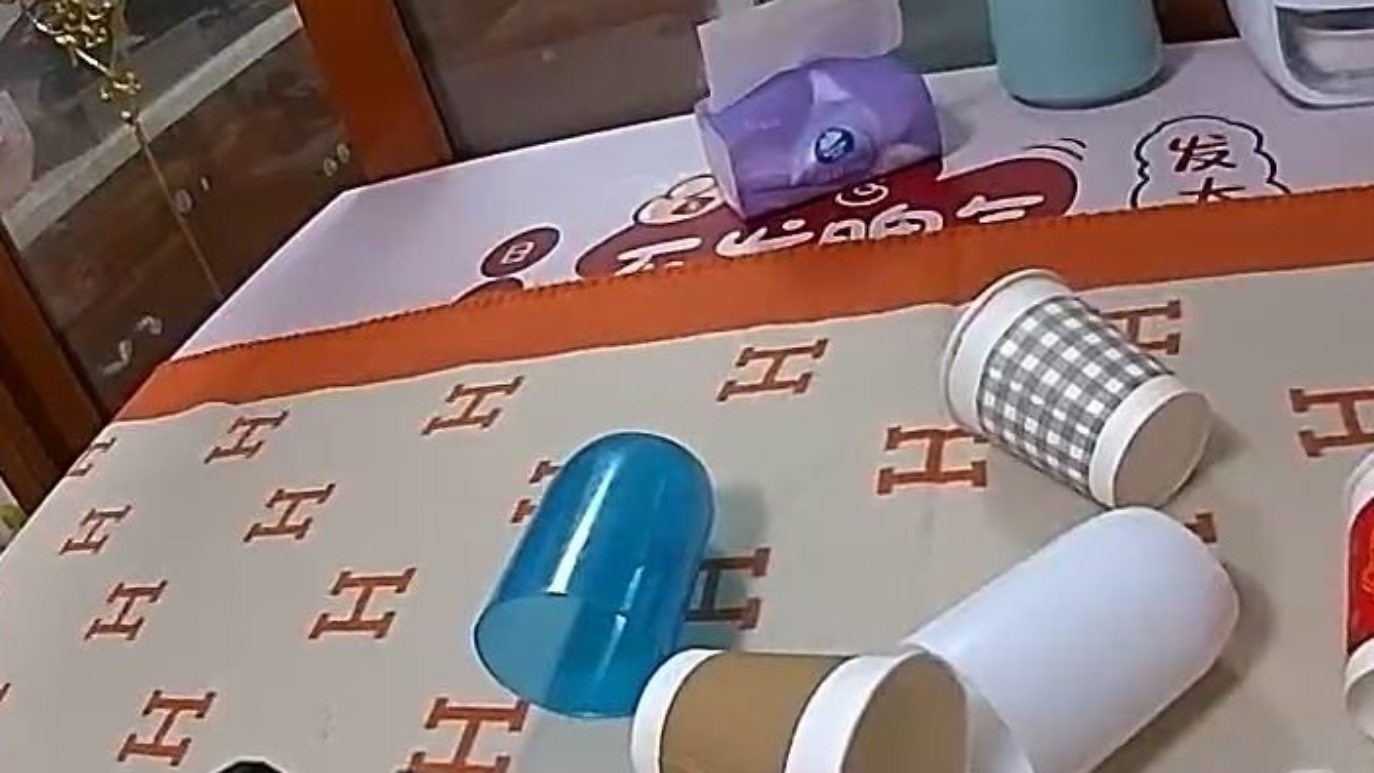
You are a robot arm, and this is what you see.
The arm sets a ruler down so it separates the brown paper cup @ (828,764) from the blue plastic cup @ (578,623). Which side of the ruler is the blue plastic cup @ (578,623) on in the image, right or left?
Left.
Knock the blue plastic cup @ (578,623) into the brown paper cup @ (828,764): which way does the brown paper cup @ (828,764) go on camera, left or right?
Right.
Looking from the bottom of the picture upward, is the blue plastic cup @ (578,623) seen later than the brown paper cup @ (828,764)?
Yes.
